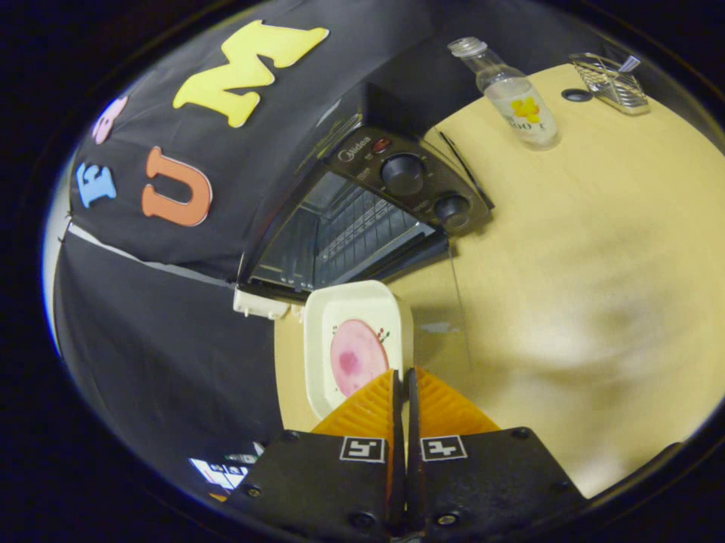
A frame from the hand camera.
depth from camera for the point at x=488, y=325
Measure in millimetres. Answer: 227 millimetres
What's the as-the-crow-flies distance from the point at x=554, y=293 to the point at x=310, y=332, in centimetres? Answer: 23.8 centimetres
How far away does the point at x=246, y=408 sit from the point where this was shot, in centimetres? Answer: 90.9 centimetres
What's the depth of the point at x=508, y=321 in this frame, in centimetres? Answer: 20.8 centimetres
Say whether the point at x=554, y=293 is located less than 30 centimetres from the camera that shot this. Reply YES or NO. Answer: YES
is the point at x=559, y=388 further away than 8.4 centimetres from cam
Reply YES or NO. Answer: YES
